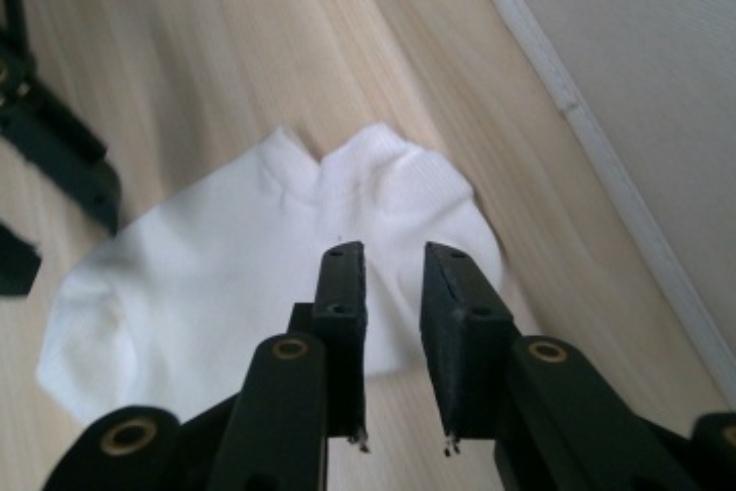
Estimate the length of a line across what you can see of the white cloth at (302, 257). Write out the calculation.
Actual size ≈ 15.9 cm
Edge pixels: (49, 318), (481, 215)
Apparent size = √((481 − 49)² + (318 − 215)²) = 444 px
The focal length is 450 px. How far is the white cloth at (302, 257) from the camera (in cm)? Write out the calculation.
Depth = focal length × actual size ÷ apparent size = 450 × 15.9 ÷ 444 = 16.1 cm
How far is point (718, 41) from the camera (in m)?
0.087
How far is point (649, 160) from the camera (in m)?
0.121
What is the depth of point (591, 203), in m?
0.142
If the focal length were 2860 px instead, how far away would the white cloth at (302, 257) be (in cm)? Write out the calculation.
Depth = focal length × actual size ÷ apparent size = 2860 × 15.9 ÷ 444 = 102.4 cm
